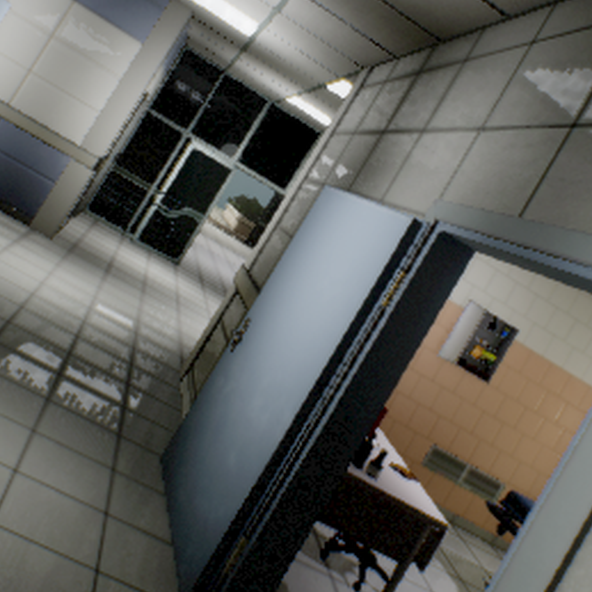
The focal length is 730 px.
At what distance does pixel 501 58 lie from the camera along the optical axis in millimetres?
3610

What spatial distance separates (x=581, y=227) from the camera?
226cm

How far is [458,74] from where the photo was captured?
13.5 feet

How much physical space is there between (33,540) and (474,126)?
274 centimetres

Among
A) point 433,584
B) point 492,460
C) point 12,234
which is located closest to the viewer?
point 433,584

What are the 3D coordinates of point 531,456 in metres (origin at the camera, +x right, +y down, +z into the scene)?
(2.36, 1.53, 7.53)

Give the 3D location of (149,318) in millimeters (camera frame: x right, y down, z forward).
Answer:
(-1578, 188, 8135)

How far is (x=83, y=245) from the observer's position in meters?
9.71

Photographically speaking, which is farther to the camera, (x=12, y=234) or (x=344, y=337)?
(x=12, y=234)

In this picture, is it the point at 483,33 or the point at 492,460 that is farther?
the point at 492,460

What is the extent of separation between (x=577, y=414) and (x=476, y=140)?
16.3 feet

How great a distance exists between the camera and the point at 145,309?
8400 mm

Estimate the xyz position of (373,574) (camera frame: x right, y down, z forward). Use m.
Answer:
(0.53, 1.81, 5.21)

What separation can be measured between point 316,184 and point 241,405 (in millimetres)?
2517

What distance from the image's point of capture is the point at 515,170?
2.86 metres

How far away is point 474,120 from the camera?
3529 millimetres

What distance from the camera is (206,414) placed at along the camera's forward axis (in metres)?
4.48

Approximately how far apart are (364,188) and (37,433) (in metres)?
2.40

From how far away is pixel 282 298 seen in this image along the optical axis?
170 inches

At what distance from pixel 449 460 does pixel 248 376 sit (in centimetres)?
380

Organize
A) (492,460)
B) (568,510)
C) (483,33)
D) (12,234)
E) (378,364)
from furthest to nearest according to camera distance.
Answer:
(12,234) → (492,460) → (483,33) → (378,364) → (568,510)

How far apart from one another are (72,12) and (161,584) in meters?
7.05
